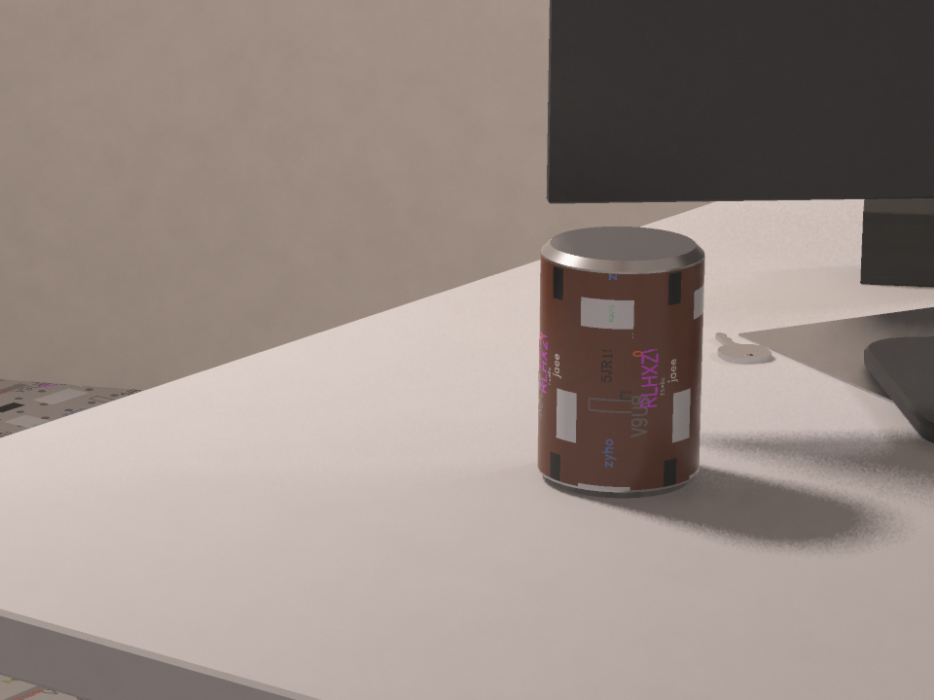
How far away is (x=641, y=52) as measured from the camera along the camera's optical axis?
1624 mm

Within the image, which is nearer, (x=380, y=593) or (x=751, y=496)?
(x=380, y=593)

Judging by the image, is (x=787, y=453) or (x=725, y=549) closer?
(x=725, y=549)

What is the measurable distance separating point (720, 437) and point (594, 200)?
0.129 metres

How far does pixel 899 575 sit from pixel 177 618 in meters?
0.305

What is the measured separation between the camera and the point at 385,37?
4.548m

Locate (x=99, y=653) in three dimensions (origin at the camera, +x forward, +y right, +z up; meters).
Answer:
(1.358, -0.146, -0.121)

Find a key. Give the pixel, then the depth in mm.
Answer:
(741, 351), 1768 mm

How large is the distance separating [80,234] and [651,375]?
128.57 inches

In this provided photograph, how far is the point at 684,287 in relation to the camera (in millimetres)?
1519

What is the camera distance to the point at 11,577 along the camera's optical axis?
142.7cm

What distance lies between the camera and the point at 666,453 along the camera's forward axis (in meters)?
1.535

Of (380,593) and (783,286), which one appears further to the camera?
(783,286)

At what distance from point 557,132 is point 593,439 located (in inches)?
6.94

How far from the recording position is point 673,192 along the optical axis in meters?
1.644

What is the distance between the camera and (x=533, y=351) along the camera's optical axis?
1776 millimetres

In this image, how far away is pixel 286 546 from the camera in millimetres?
1469

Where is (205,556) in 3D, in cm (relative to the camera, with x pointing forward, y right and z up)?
(145.5, -11.1, -8.8)
